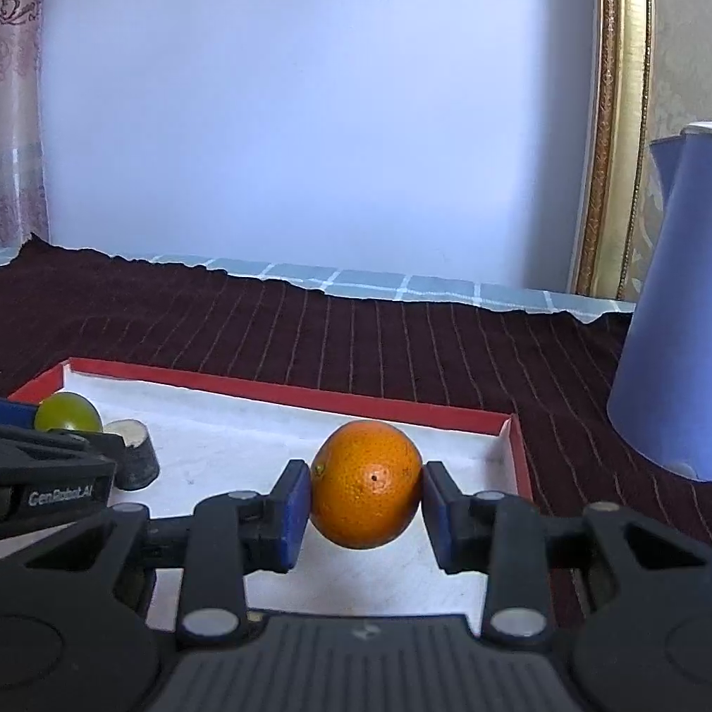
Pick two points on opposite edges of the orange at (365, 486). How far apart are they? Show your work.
True size ≈ 3.6 cm
Edges: (365, 549), (367, 420)
Apparent size = √((367 − 365)² + (549 − 420)²) = 129 px
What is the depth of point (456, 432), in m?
0.310
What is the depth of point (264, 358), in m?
0.434
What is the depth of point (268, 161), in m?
0.903
